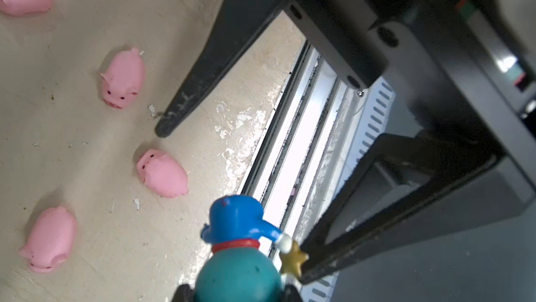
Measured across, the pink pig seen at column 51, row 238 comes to 3.1 centimetres.
